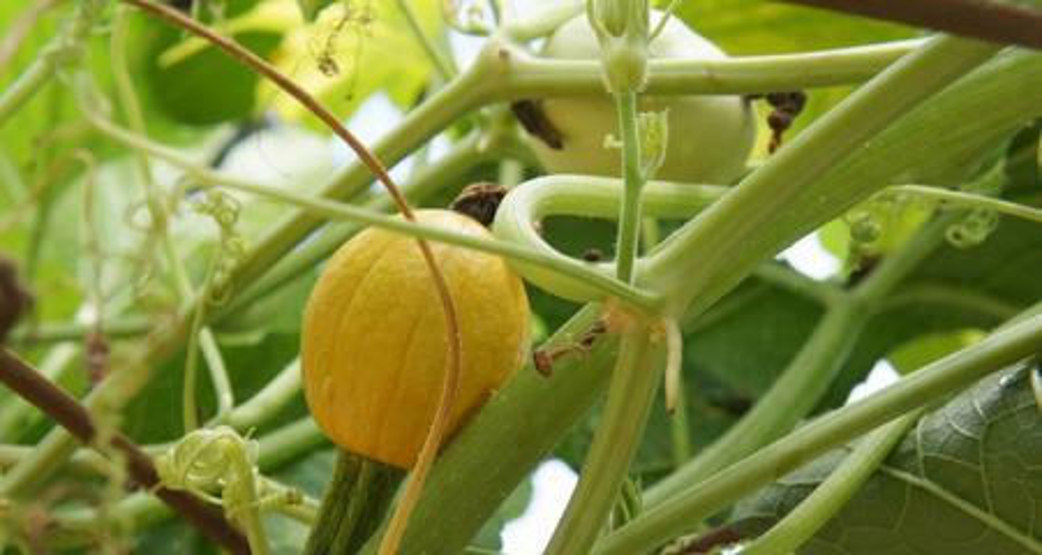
Depth comparison of the green stalk at (703, 72) and the pale green stem at (398, 223): the farther is the green stalk.
The width across the green stalk at (703, 72) works out to 1.0 cm.
The depth at the yellow pumpkin is 94.7 cm.
The maximum extent of the pale green stem at (398, 223) is roughly 17.3 cm.
The real-world distance between the pale green stem at (398, 223) and the green stalk at (703, 72) is approximately 24.3 cm.
Measured across, the yellow pumpkin comes to 6.9 cm.
